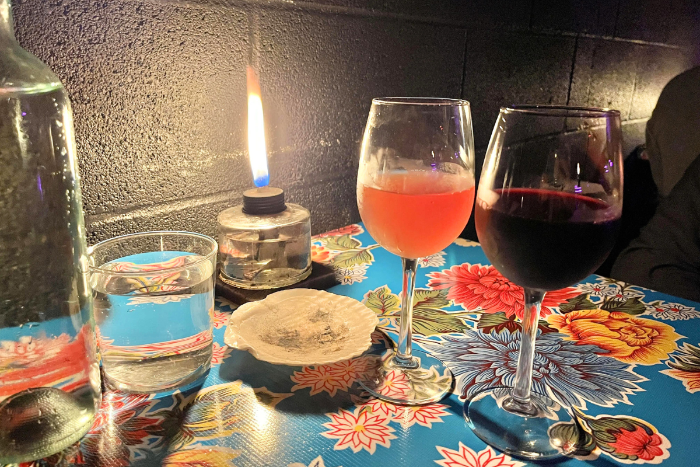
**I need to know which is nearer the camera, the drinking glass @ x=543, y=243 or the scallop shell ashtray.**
The drinking glass

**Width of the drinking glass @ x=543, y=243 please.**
7.5 centimetres

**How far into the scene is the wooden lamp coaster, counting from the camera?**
55.7 centimetres

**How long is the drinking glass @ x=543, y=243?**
20.1 centimetres

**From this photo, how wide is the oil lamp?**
7.8 centimetres

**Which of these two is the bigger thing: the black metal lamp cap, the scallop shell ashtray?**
The scallop shell ashtray

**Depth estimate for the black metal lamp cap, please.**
58.5 centimetres

